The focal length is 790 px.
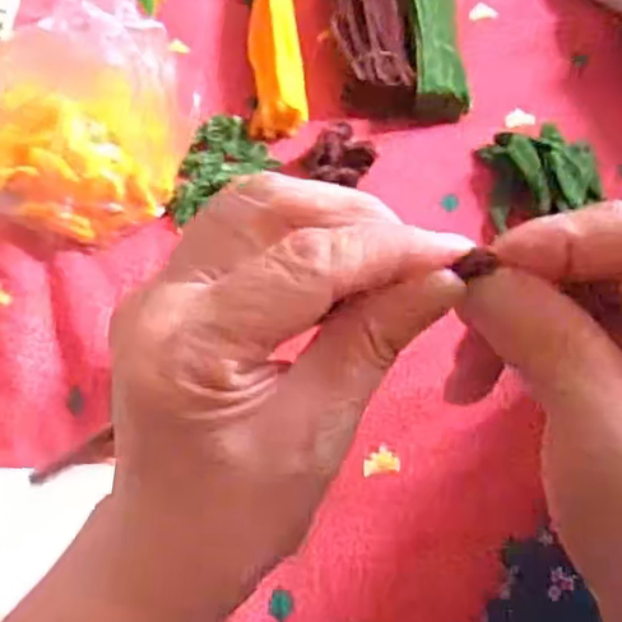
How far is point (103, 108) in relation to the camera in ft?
1.900

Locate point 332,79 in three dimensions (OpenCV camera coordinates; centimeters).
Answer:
(1.9, -21.6, 72.9)

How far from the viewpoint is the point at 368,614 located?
0.530 metres

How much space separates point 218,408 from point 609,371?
3.71 inches

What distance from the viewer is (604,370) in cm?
19.4

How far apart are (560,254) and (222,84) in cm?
62.4

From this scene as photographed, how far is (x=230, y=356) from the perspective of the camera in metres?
0.184

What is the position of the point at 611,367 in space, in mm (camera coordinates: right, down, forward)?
(72, 13, 194)

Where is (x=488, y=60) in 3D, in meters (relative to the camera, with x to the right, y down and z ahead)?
(0.174, -0.246, 0.777)

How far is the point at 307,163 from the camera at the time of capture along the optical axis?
692 millimetres

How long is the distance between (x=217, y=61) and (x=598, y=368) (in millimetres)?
662

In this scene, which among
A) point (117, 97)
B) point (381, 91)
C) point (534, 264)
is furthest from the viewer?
point (381, 91)

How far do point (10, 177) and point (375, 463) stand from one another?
37.6 cm

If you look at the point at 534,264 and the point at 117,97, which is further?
the point at 117,97

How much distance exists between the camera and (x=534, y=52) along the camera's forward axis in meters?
0.763

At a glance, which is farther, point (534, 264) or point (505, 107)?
point (505, 107)

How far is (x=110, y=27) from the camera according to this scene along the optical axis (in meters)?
0.539

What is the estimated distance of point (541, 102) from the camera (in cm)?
74.5

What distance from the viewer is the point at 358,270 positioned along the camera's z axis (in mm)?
188

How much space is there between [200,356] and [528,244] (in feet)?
0.280

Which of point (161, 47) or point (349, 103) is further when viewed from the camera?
point (349, 103)

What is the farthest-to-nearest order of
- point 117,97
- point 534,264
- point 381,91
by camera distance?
point 381,91 → point 117,97 → point 534,264

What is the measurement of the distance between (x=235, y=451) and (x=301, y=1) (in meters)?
0.770
